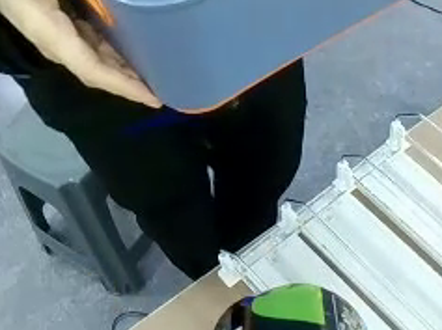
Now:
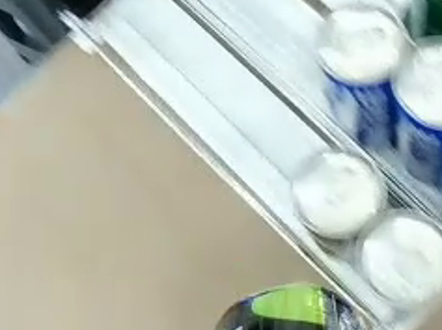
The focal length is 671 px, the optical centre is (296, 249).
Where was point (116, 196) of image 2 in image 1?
out of view
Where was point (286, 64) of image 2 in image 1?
[416, 320]
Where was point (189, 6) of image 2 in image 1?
[326, 257]
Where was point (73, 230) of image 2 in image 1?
out of view
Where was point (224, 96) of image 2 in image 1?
out of view
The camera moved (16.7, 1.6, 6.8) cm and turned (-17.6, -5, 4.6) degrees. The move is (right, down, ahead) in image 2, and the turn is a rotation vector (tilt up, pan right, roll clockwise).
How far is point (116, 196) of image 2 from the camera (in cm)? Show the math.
Same point in image 1: out of view, so can't triangulate
Depth by eye ≈ 52.5 cm
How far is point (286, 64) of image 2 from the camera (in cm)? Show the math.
Same point in image 1: (416, 320)
Lens distortion: too large to triangulate
Depth by eye ≈ 51.5 cm
